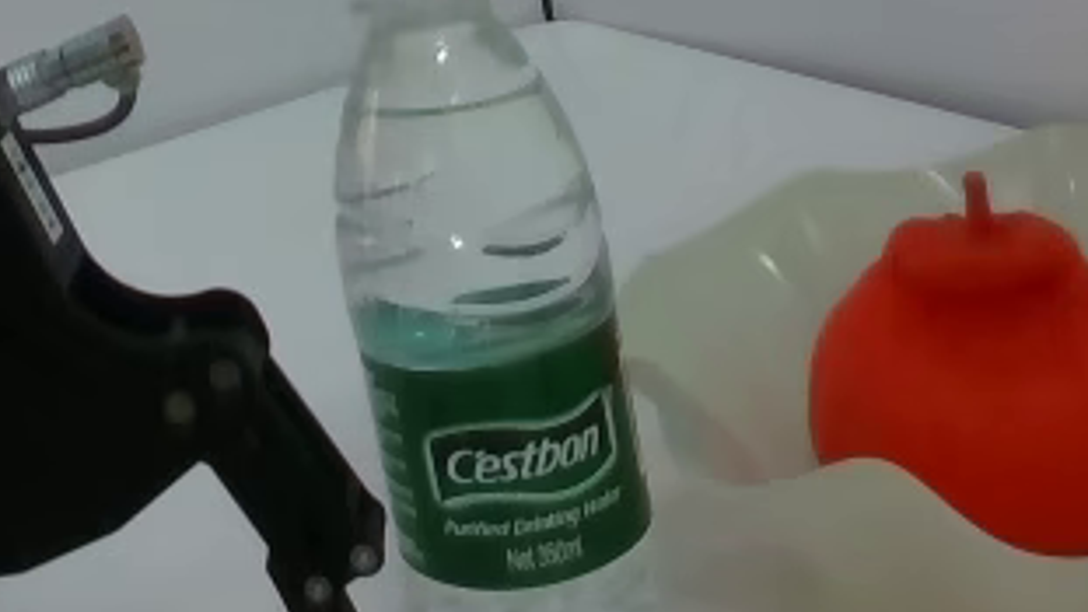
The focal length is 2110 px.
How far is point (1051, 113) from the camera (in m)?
0.76
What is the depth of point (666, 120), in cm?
84.9
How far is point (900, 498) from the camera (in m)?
0.42
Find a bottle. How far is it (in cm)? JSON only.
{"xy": [495, 386], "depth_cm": 45.5}
